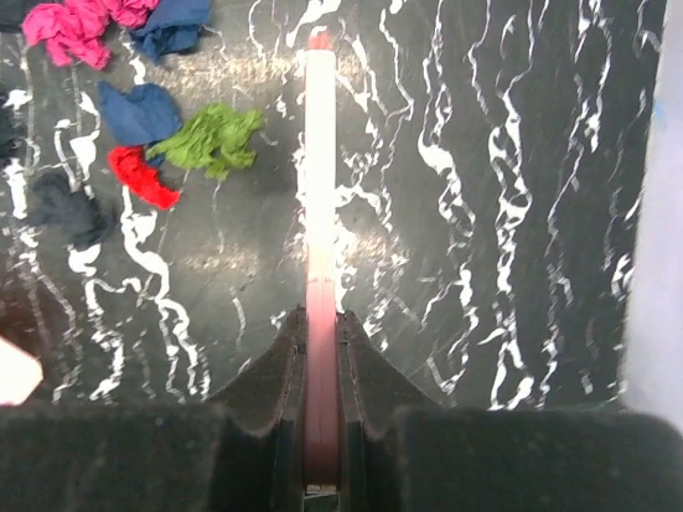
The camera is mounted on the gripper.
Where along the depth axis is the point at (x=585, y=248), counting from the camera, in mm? 407
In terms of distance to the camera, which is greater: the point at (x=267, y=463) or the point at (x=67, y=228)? point at (x=67, y=228)
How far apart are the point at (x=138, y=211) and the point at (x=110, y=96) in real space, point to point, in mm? 77
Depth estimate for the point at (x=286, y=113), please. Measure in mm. 334
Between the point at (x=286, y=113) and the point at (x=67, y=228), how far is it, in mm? 170
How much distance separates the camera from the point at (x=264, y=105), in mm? 330
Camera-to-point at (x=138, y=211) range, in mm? 333
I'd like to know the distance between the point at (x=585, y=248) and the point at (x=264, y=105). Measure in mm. 284
